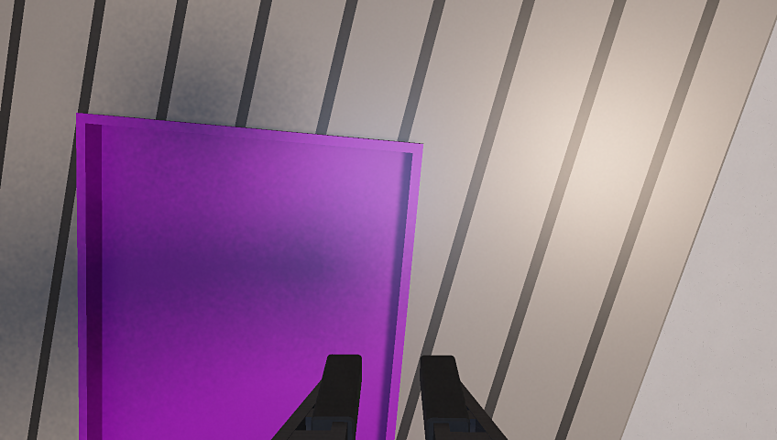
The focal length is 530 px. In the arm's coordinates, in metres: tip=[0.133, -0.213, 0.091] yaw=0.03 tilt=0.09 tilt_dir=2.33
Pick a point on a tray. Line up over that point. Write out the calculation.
Tray: pixel (236, 275)
Spot straight below the gripper: (406, 263)
Error right in the picture: about -0.091 m
Error up in the picture: about -0.012 m
Picture right, in the arm's axes = (cos(yaw), sin(yaw)) = (cos(0.03), sin(0.03)) = (1.000, 0.030)
Picture up, in the arm's axes = (-sin(yaw), cos(yaw)) = (-0.030, 1.000)
Move = error right * picture right + error up * picture up = -0.091 * (1.000, 0.030) + (-0.012) * (-0.030, 1.000) = (-0.091, -0.015) m
Goal = tip + move = (0.133, -0.213) + (-0.091, -0.015) = (0.042, -0.228) m
Length of the move = sqrt((-0.091)^2 + (-0.015)^2) = 0.092 m
Lined up before the move (within 0.02 m)? 0.092 >= 0.02, so no
